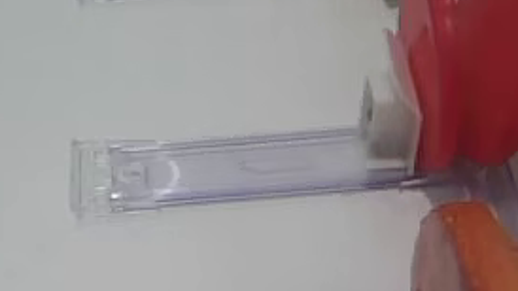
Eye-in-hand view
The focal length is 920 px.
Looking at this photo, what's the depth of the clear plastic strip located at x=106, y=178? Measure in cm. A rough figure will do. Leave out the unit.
41
